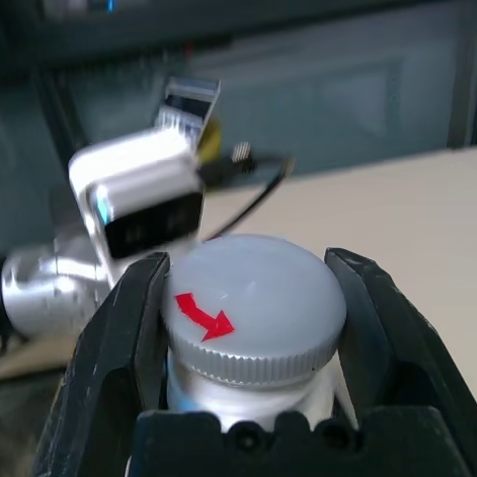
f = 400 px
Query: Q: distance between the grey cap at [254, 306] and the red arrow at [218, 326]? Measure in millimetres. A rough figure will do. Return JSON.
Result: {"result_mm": 11}
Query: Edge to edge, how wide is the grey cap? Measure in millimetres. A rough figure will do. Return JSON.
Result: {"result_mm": 46}
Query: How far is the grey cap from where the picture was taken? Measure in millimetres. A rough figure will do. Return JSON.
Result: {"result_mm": 99}
